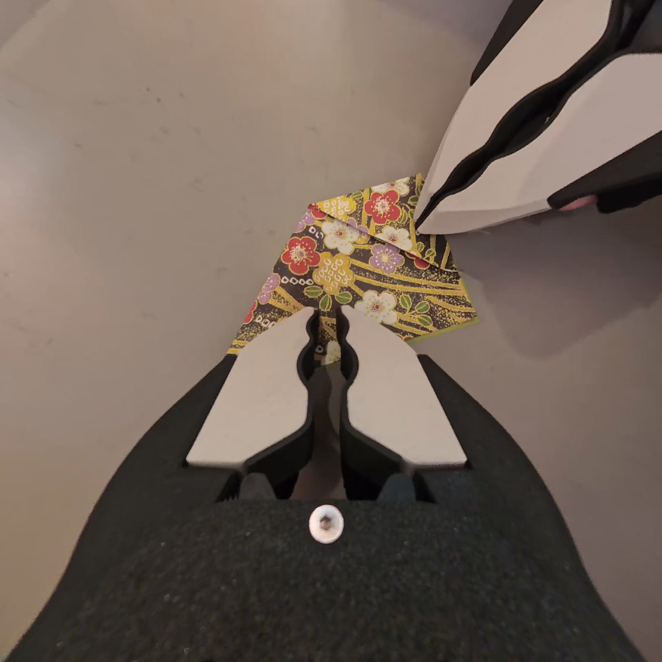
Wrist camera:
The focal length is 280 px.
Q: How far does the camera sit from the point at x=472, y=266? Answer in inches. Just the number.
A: 5.8
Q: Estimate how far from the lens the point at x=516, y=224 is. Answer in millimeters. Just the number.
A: 151
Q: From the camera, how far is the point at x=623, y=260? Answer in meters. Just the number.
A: 0.145
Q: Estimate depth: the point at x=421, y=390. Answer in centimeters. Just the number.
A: 8.1
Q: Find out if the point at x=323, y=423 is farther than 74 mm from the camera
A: yes
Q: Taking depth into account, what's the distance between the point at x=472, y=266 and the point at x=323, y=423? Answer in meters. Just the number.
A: 0.114
